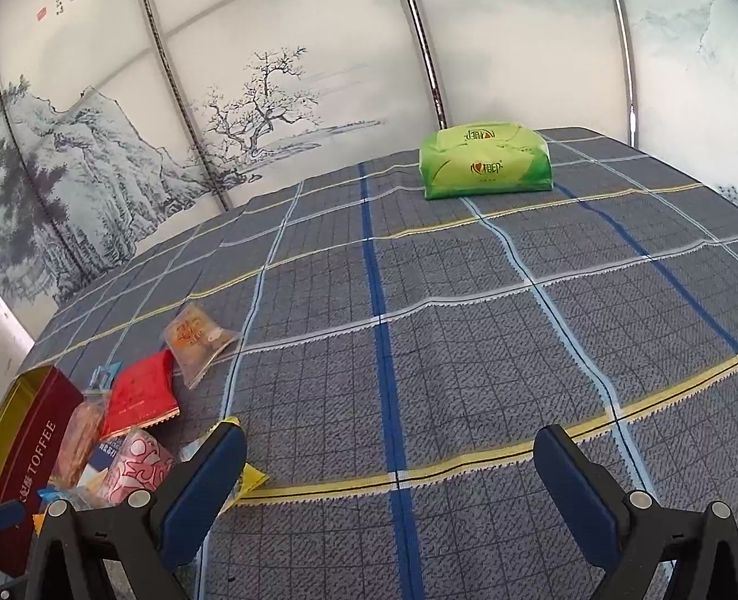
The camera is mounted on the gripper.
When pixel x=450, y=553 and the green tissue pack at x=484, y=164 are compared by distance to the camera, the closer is pixel x=450, y=553.
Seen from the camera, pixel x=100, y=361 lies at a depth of 30.7 cm.
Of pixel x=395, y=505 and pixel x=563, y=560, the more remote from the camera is pixel x=395, y=505.
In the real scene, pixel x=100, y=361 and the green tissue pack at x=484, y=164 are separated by 47.6 cm, point to point.
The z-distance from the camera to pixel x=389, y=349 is 19.7 cm.
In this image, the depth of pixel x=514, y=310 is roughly 19.2 cm.
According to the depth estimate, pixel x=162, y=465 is 15.7 cm from the camera.
